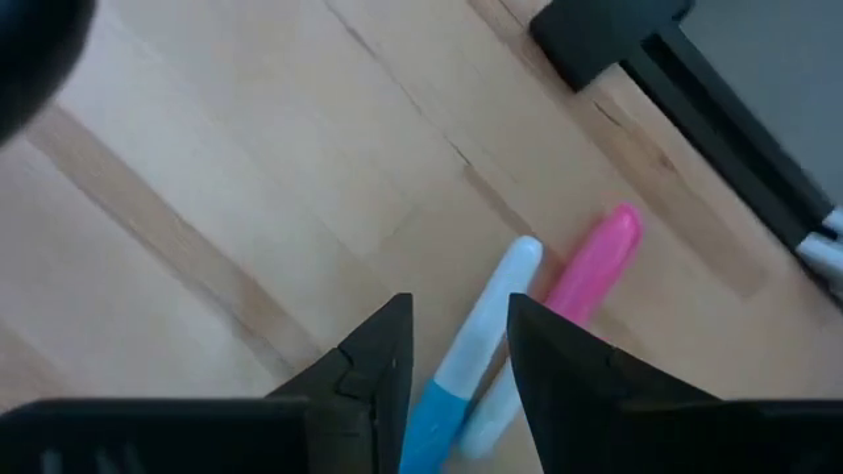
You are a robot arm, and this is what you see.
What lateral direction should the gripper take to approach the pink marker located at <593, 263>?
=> right
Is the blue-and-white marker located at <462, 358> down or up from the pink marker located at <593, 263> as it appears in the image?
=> down
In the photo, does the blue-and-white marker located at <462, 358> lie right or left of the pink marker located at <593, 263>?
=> left
